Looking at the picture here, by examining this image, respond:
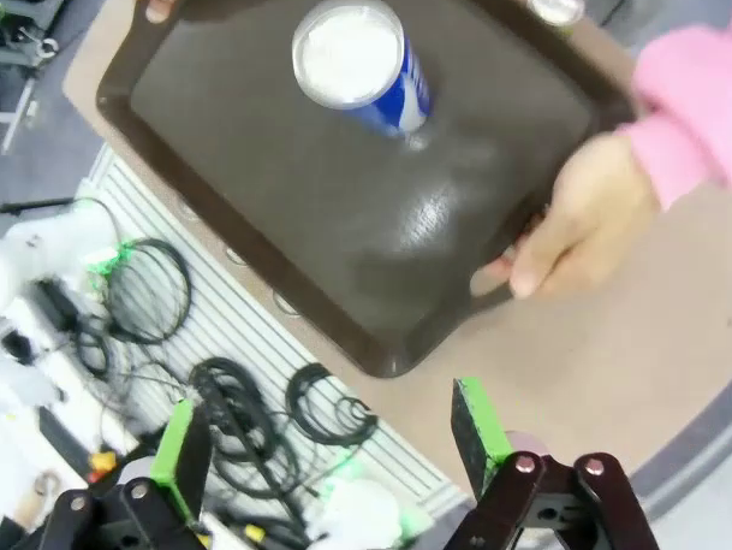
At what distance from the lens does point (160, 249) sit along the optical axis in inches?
32.34

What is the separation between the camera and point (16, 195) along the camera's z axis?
197.9cm

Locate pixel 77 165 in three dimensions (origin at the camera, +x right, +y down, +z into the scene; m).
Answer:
(-1.436, -0.551, 1.802)

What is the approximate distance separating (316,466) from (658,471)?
1.49 m

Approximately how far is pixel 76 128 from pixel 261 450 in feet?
6.23

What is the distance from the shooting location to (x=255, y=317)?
804 mm

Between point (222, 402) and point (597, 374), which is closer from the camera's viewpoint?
point (597, 374)

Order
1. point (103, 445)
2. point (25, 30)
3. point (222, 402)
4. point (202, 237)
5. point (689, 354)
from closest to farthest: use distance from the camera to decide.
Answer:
point (689, 354), point (202, 237), point (222, 402), point (103, 445), point (25, 30)

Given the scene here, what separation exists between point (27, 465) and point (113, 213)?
3.294ft

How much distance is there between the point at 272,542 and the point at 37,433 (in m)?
0.82

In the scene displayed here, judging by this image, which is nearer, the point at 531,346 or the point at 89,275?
the point at 531,346

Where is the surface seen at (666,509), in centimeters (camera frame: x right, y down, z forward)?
(126.9, 98.0, 133.2)

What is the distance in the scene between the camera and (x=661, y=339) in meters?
0.49

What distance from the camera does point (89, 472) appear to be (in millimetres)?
966

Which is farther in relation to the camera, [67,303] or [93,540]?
[67,303]

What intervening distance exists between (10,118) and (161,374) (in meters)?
2.15

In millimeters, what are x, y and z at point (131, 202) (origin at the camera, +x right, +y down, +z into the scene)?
(-500, -155, 833)

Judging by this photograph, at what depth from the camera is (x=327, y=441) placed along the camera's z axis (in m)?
0.80

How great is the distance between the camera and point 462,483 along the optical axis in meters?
0.59

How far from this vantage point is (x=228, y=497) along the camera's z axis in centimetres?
91.5

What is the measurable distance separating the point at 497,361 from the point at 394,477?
38.2 cm

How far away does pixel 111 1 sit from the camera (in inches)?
23.51

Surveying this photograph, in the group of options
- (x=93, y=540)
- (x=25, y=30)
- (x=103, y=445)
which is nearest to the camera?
(x=93, y=540)
